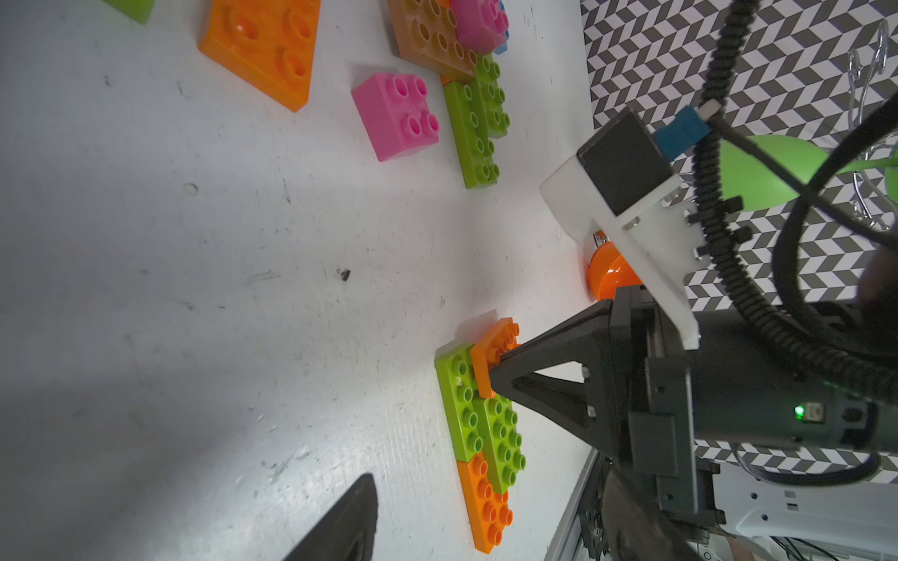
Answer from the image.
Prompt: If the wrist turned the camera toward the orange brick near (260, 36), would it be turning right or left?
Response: left

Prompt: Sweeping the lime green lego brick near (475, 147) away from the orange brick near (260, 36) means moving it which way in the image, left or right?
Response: right

